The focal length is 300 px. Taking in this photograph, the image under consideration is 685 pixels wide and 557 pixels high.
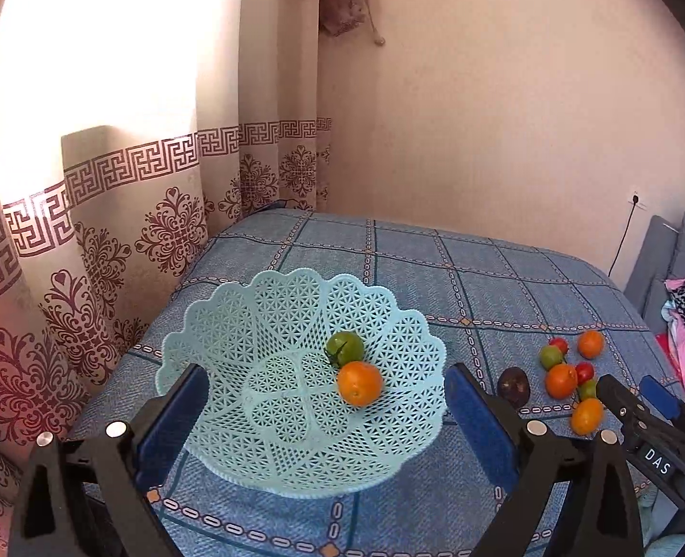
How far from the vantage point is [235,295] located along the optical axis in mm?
262

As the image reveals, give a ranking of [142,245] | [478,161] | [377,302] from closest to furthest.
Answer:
[377,302]
[142,245]
[478,161]

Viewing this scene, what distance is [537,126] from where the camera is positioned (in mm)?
879

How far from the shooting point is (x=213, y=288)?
324mm

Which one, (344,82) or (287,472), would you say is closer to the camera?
(287,472)

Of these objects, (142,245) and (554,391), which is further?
(142,245)

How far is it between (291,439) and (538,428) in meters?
0.178

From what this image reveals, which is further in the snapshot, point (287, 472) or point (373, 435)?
point (373, 435)

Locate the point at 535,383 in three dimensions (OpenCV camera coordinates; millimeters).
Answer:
(211, 111, 256)

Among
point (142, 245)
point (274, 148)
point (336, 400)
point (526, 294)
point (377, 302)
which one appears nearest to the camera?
point (336, 400)

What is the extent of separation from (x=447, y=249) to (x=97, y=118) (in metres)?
0.570

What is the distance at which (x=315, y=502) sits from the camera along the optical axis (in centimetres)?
15.7

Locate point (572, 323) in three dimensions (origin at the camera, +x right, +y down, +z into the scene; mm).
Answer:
(341, 63, 335)

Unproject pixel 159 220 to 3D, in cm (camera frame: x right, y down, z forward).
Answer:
(-25.1, -8.1, 34.4)

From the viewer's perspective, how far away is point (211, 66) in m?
0.356

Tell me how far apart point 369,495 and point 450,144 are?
1139 mm

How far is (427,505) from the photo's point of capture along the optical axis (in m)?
0.158

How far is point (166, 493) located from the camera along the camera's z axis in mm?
136

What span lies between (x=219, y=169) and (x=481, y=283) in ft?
1.529

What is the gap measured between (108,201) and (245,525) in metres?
0.389

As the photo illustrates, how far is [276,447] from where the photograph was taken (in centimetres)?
18.5

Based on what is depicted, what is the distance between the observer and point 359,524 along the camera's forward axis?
0.144 metres

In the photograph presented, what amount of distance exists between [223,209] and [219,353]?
34.5 centimetres
